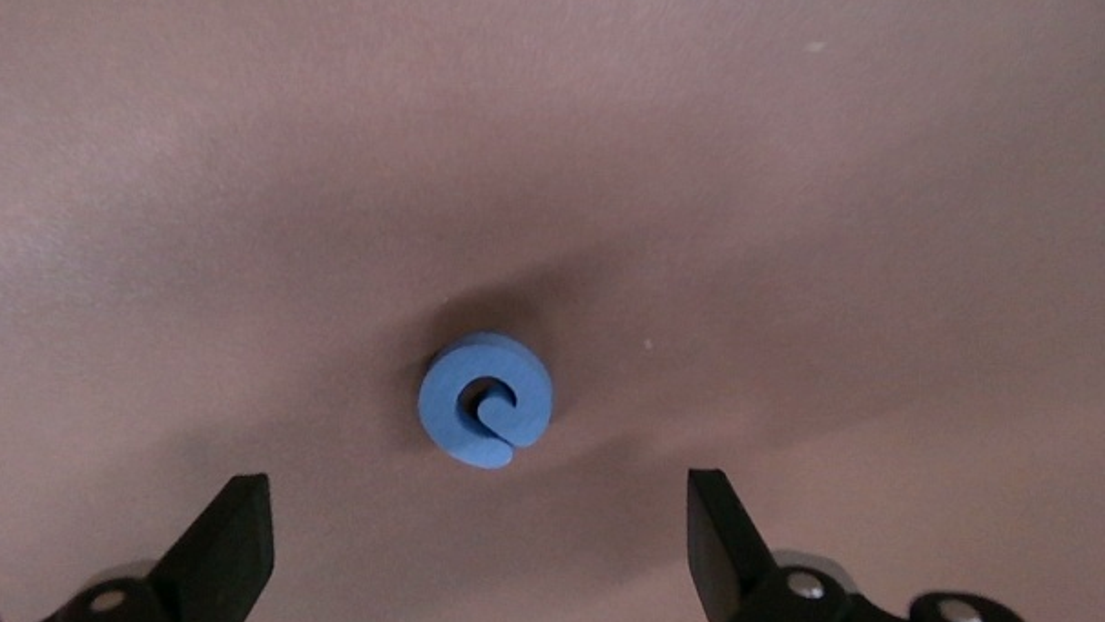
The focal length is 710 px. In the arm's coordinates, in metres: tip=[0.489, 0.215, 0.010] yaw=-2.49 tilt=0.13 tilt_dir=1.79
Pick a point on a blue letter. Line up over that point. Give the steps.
Blue letter: at (485, 402)
Going straight down, the gripper lands at: (483, 463)
Offset right in the picture ≈ 0.001 m
Offset up in the picture ≈ 0.016 m
Picture right, in the arm's axes = (cos(yaw), sin(yaw)) = (cos(-2.49), sin(-2.49)) = (-0.795, -0.606)
Picture up, in the arm's axes = (-sin(yaw), cos(yaw)) = (0.606, -0.795)
Move = offset right × picture right + offset up × picture up = 0.001 × (-0.795, -0.606) + 0.016 × (0.606, -0.795) = (0.009, -0.013) m
Goal = tip + move = (0.489, 0.215) + (0.009, -0.013) = (0.498, 0.202) m
Length of the move = √(0.009² + (-0.013)²) = 0.016 m
Lined up before the move (within 0.02 m)? 0.016 < 0.02, so yes
